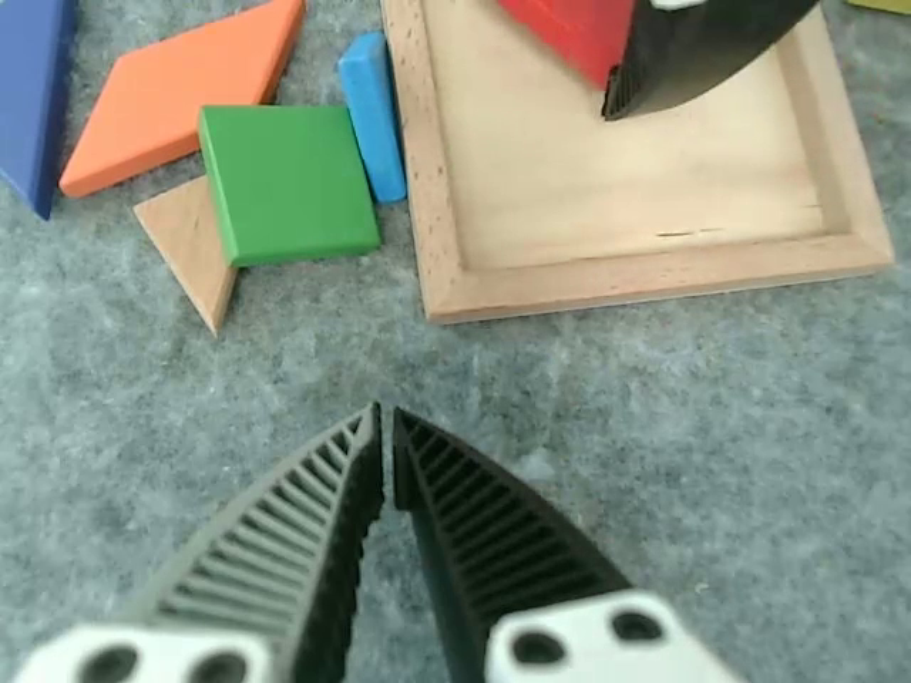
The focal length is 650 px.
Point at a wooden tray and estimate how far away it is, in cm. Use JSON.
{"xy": [440, 212], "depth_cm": 15.4}
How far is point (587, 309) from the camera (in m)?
0.159
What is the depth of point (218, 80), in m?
0.159
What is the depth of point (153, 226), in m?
0.150
